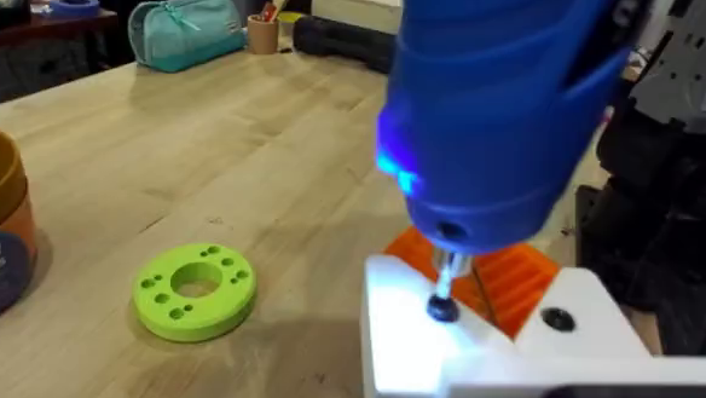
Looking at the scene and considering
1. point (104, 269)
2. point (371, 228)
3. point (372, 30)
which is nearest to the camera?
point (104, 269)

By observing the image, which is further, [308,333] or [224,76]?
[224,76]

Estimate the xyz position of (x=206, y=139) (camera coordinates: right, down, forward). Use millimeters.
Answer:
(-187, -75, 558)

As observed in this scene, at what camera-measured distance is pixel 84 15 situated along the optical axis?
1.179m

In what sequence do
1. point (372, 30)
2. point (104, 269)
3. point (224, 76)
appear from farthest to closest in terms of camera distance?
point (372, 30)
point (224, 76)
point (104, 269)

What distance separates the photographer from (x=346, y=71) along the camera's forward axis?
2.745ft

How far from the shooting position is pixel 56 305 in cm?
32.8

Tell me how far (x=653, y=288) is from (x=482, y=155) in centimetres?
43.0

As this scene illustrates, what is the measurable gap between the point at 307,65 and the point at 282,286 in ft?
1.837

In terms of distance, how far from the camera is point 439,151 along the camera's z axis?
4.22 inches

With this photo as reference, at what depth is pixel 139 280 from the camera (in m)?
0.333

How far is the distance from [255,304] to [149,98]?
416mm

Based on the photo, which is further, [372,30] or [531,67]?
[372,30]

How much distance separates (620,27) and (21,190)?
35.7 cm

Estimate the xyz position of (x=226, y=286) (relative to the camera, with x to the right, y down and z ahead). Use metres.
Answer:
(-0.099, 0.068, 0.342)

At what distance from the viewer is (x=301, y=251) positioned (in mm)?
416

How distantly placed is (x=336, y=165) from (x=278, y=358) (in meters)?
0.284

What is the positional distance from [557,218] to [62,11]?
1.310 metres

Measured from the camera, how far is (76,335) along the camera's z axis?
0.311 metres

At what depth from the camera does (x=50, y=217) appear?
40.4 cm

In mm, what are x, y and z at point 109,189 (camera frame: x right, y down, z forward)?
(-252, -10, 450)

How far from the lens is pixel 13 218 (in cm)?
29.5

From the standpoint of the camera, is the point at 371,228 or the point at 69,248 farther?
the point at 371,228
